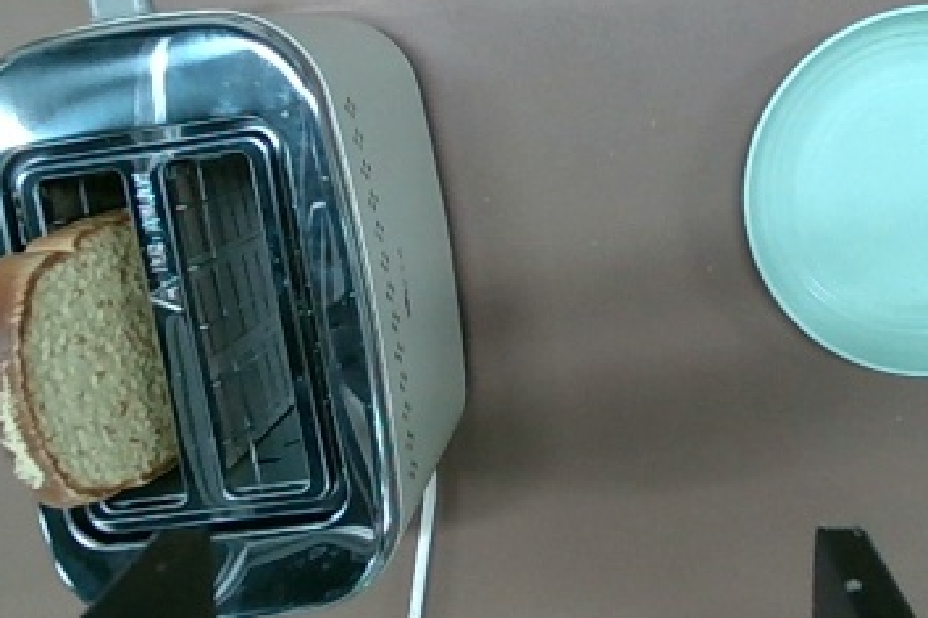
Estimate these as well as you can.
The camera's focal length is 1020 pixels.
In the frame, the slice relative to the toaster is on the left.
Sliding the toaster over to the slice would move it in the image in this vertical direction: down.
